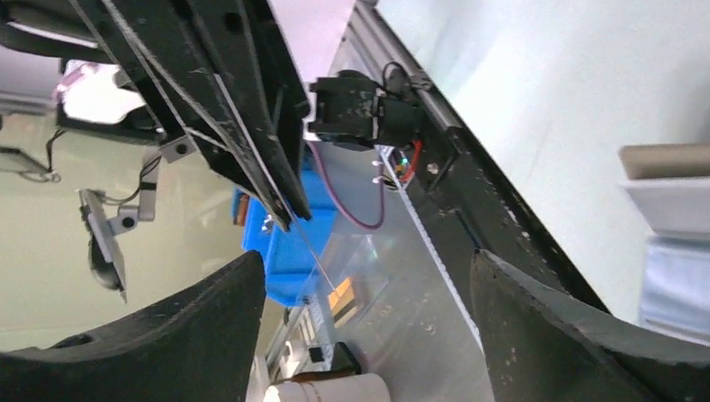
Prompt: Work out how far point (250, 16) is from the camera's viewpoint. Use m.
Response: ~0.20 m

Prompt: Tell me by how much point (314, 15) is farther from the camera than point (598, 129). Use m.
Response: ~0.42 m

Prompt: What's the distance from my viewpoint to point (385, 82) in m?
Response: ~0.63 m

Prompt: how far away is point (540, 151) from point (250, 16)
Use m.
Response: ~0.31 m

